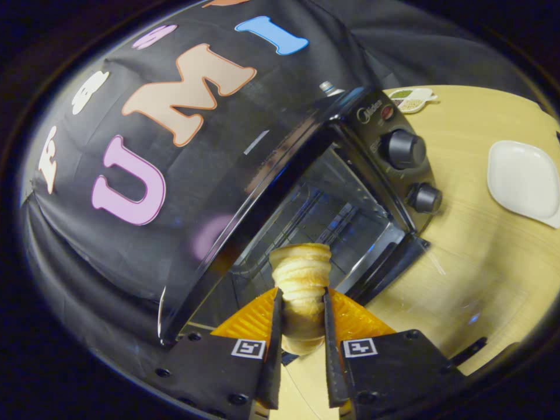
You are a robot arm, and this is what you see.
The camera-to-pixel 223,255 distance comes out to 112 millimeters.
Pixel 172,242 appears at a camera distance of 610 millimeters.
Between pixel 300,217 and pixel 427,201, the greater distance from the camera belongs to pixel 300,217.
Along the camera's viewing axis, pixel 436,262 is 159 millimeters out.
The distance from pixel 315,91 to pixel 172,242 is 792 millimeters.
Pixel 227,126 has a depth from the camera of 517 millimeters.
